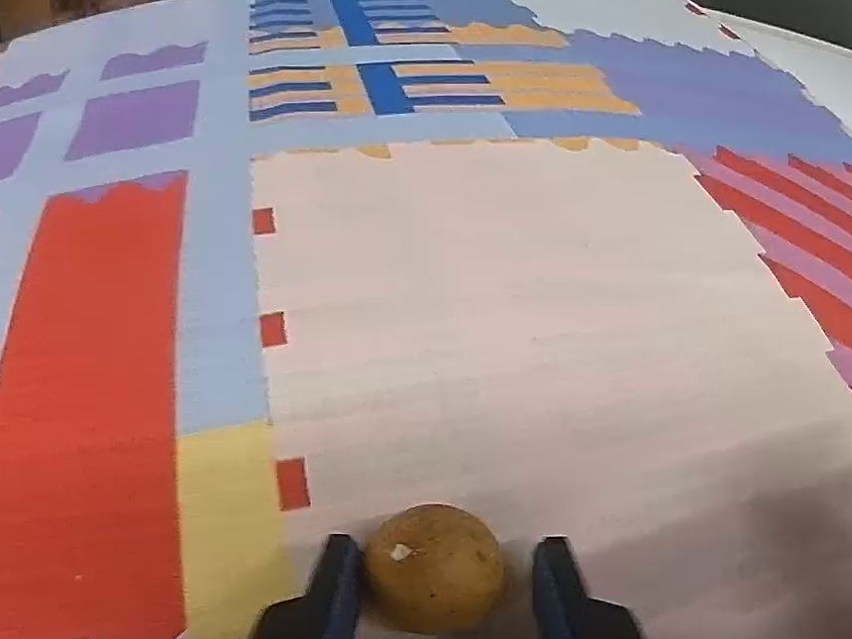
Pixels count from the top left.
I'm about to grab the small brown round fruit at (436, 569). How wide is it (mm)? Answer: 27mm
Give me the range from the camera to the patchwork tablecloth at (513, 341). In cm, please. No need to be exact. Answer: 17cm
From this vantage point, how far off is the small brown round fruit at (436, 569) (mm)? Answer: 105mm
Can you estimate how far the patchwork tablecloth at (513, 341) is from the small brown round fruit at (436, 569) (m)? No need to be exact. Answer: 0.08m
